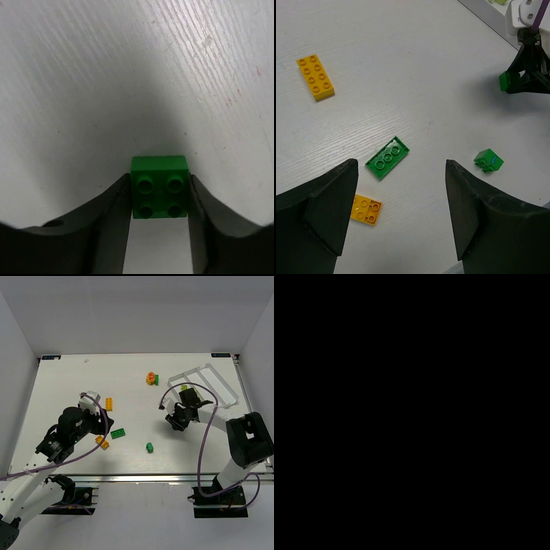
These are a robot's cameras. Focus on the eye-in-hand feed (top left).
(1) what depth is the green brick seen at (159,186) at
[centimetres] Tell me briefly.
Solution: 13.3 cm, roughly.
